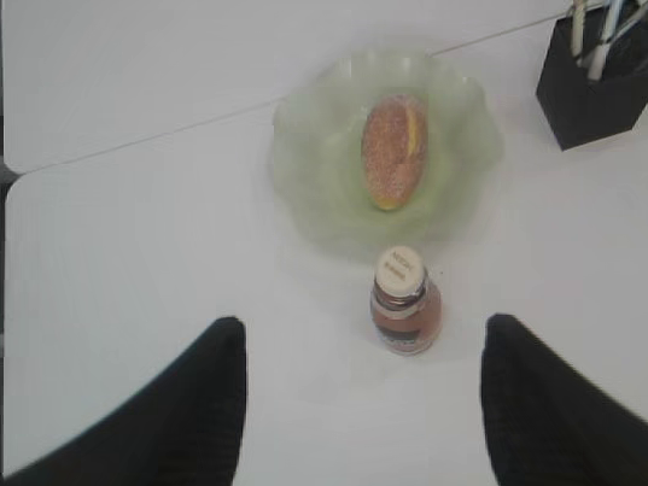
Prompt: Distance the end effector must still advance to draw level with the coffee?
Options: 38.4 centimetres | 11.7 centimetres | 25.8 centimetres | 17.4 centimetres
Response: 25.8 centimetres

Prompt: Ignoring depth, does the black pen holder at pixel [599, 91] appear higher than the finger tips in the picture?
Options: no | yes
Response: yes

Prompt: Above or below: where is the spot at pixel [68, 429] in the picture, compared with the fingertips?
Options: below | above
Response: below

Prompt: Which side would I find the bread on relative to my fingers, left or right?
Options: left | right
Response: right

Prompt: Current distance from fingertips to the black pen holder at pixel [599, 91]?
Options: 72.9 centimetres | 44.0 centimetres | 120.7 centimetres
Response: 44.0 centimetres

